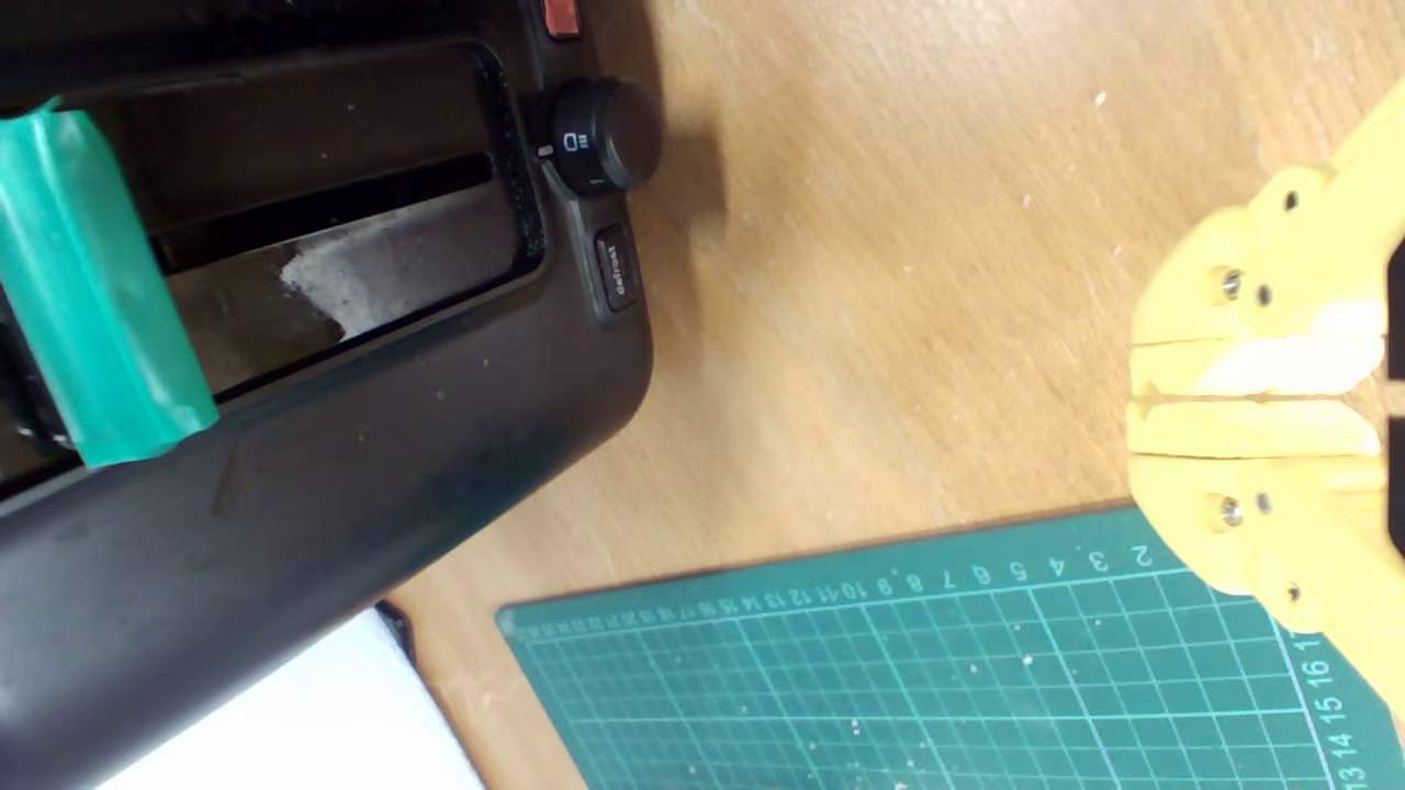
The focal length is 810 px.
the black knob measured width: 1.4 inches
